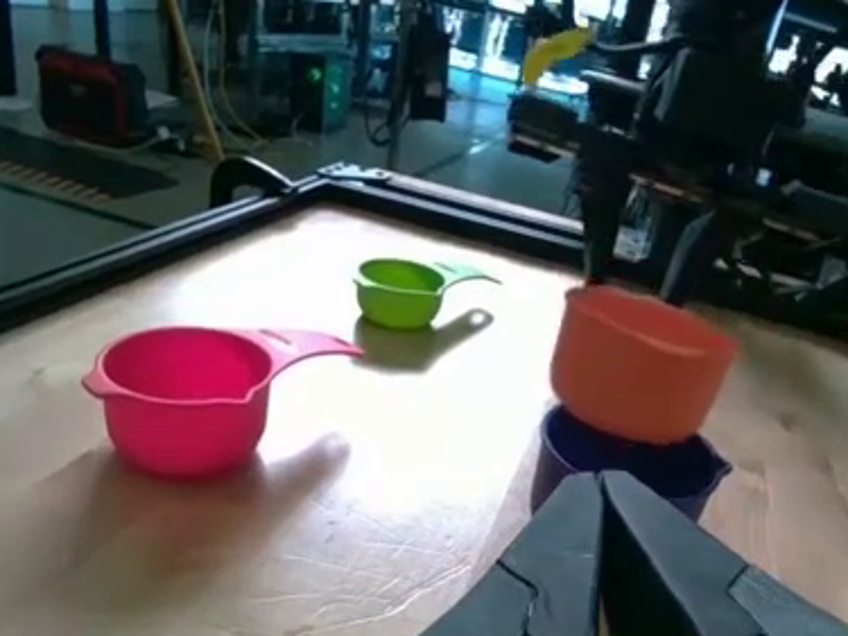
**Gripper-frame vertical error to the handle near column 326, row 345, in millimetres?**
For the arm to point straight at the handle near column 326, row 345, its up/down shift in the gripper's own frame is 65 mm down.

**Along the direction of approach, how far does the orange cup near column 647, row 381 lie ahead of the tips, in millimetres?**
197 mm in the pointing direction.

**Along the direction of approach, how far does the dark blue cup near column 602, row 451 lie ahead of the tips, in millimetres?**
204 mm in the pointing direction.

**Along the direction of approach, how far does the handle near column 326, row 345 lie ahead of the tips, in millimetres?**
308 mm in the pointing direction.

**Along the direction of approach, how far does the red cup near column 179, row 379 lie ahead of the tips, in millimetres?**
245 mm in the pointing direction.

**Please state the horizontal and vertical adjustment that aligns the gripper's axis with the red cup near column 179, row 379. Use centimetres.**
In gripper coordinates, pointing the fingers straight at the red cup near column 179, row 379 calls for a shift of 18.6 cm to the left and 6.4 cm down.

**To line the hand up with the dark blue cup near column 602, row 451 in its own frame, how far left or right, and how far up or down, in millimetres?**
Go 21 mm to the right and 84 mm down.

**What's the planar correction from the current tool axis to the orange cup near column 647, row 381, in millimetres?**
In the gripper frame, pointing the fingers straight at the orange cup near column 647, row 381 calls for a shift of 39 mm to the right and 48 mm down.

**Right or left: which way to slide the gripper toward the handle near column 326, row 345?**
Left, I think.

